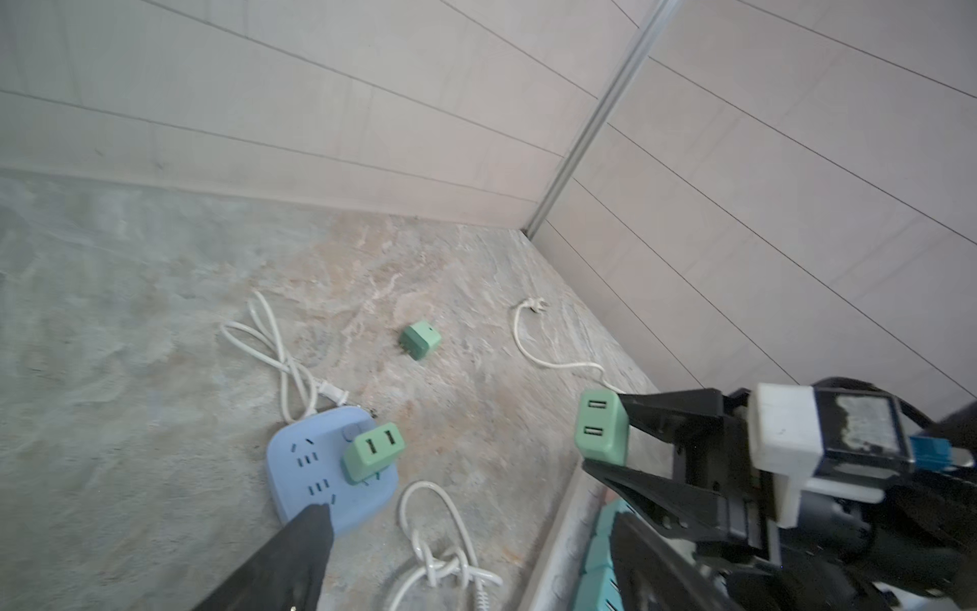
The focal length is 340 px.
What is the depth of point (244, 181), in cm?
53.6
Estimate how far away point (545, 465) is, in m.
0.449
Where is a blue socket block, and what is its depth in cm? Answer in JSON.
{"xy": [307, 478], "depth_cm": 28.6}
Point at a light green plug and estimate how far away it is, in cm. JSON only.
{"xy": [378, 446], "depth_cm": 28.3}
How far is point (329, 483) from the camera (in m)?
0.291
